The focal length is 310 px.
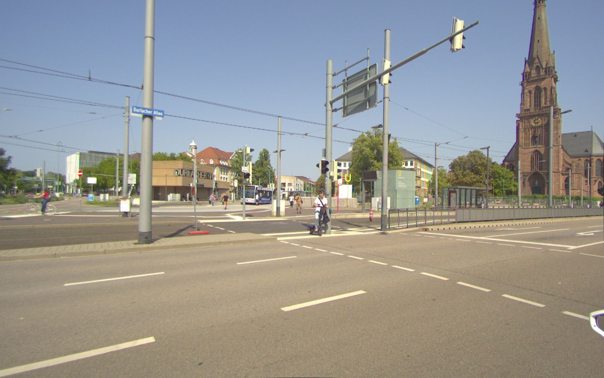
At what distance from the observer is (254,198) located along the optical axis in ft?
162

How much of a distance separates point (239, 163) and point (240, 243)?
466 inches

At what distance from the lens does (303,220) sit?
19655 mm

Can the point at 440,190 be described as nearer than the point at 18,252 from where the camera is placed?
No

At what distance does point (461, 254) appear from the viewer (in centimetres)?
757

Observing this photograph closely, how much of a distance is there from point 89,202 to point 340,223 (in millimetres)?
33919

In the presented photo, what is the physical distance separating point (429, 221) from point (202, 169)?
193ft

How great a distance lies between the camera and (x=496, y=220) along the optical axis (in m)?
20.2

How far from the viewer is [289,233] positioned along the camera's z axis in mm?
12283

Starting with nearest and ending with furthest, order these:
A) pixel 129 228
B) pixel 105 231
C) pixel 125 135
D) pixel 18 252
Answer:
1. pixel 18 252
2. pixel 105 231
3. pixel 129 228
4. pixel 125 135

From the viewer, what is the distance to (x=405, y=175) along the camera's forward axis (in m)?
32.4

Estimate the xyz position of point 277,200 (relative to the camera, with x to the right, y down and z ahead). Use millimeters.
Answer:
(-2041, 699, 23474)

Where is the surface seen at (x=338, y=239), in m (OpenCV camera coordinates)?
(1.12, 1.51, 10.02)

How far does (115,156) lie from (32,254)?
4045cm

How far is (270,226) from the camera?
49.6ft

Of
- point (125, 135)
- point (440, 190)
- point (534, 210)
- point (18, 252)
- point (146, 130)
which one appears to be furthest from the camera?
point (440, 190)

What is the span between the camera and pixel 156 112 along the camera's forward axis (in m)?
9.20

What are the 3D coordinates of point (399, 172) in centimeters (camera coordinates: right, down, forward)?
(982, -185, 3184)

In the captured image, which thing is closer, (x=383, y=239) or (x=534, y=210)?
(x=383, y=239)

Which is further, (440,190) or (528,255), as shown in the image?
(440,190)

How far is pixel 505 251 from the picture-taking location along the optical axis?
803 cm

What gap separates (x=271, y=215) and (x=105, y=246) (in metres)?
14.2

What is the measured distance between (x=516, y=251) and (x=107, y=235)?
13.1 metres
